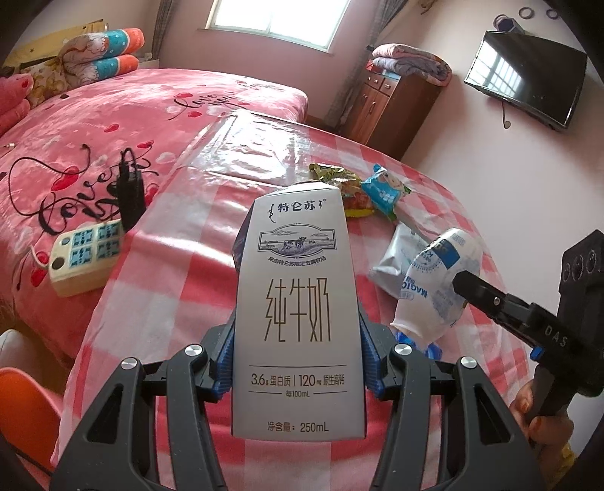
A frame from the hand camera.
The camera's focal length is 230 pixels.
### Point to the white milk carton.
(298, 302)

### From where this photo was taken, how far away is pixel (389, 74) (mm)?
1254 mm

